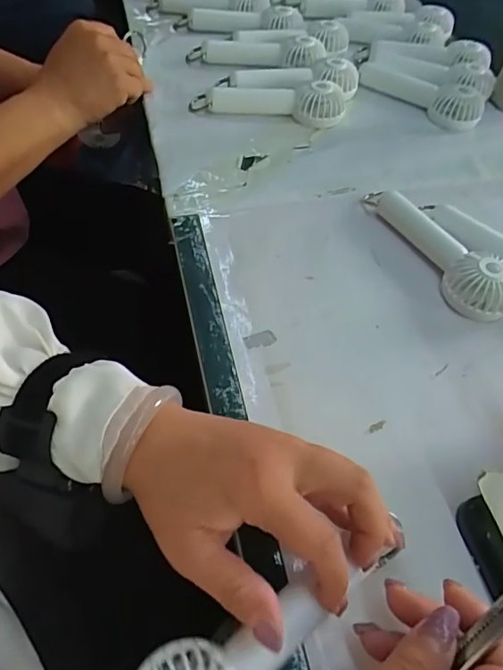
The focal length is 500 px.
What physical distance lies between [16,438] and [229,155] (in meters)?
0.34

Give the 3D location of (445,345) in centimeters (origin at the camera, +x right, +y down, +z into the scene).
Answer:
(14.9, 0.8, 38.6)

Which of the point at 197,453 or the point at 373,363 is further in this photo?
the point at 373,363

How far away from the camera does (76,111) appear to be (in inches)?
18.71

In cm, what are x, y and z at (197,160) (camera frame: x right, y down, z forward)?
(-5.3, -17.0, 49.0)

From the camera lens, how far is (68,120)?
0.47 m

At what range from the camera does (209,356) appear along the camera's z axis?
36.3 centimetres

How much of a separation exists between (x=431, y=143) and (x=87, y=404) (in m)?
0.47

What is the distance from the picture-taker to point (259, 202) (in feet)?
1.53

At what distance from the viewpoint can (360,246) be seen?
1.456ft

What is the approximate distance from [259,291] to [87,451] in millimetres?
191

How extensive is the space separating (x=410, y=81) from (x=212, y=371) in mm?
454

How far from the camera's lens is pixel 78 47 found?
18.45 inches

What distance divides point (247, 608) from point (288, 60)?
0.59m

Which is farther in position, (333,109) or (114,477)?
(333,109)

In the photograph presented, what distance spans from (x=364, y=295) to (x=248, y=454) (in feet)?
0.67

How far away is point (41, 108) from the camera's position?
0.46 meters

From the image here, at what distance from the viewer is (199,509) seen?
0.789 feet

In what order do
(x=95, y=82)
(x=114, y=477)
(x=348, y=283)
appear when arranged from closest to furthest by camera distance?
1. (x=114, y=477)
2. (x=348, y=283)
3. (x=95, y=82)

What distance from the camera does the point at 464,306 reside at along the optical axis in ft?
1.30

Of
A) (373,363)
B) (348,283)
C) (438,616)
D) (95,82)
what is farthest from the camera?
(95,82)

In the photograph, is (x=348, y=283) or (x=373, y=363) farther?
(x=348, y=283)

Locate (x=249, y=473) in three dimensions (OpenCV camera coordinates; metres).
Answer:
(-0.001, 0.066, 0.241)
